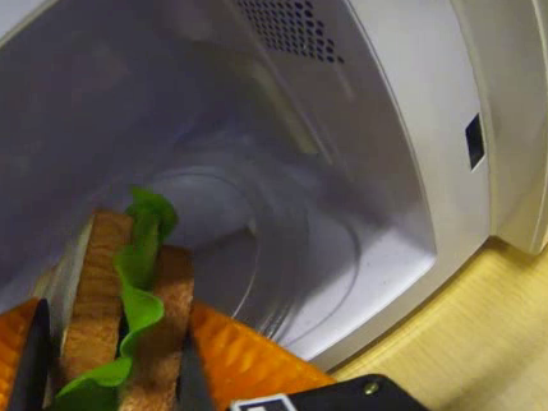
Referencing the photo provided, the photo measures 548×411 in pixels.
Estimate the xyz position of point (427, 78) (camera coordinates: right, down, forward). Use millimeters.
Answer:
(48, -37, 110)

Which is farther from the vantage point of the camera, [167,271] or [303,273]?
[303,273]

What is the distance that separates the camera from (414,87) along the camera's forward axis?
109mm

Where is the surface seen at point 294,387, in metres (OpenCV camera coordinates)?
(0.010, 0.051, 0.096)

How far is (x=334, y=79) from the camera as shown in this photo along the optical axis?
0.13 meters

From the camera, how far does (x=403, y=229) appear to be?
0.592 ft

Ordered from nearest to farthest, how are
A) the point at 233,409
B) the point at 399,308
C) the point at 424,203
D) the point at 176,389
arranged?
the point at 233,409
the point at 176,389
the point at 424,203
the point at 399,308

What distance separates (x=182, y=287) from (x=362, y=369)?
0.12 meters

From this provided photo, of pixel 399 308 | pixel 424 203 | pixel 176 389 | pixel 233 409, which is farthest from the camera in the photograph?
pixel 399 308

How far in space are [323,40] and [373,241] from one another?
0.368 ft

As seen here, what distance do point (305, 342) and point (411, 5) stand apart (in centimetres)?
15.0

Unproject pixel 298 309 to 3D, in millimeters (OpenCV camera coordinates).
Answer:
(15, 54, 189)

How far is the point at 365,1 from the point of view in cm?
8.7

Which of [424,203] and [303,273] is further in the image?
[303,273]

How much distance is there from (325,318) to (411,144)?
0.316 feet

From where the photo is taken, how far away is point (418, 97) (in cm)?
11.2

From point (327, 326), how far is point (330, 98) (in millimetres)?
108

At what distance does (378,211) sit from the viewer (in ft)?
0.62

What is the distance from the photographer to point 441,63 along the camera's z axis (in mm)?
110

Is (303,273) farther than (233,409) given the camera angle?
Yes

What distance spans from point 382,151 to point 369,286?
0.07 meters

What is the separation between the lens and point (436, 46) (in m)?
0.11

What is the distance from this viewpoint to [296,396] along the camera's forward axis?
0.274ft
